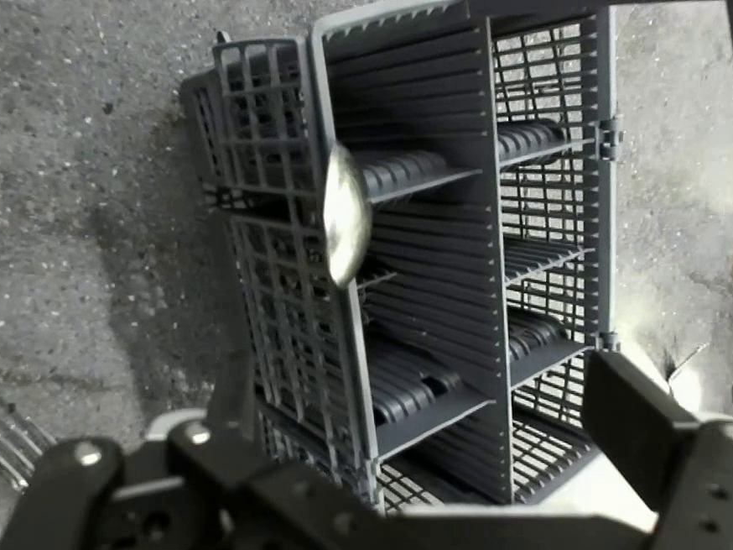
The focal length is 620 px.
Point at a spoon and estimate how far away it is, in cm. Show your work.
Location: (345, 213)
Edges: (347, 150), (347, 282)
Span in the image = 282 - 150 = 132 px
Real span ≈ 3.9 cm
Depth = focal length × real span / span in the image = 620 × 3.9 / 132 = 18.3 cm
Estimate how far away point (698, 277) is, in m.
0.589
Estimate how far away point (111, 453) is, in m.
0.107
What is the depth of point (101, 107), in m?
0.270
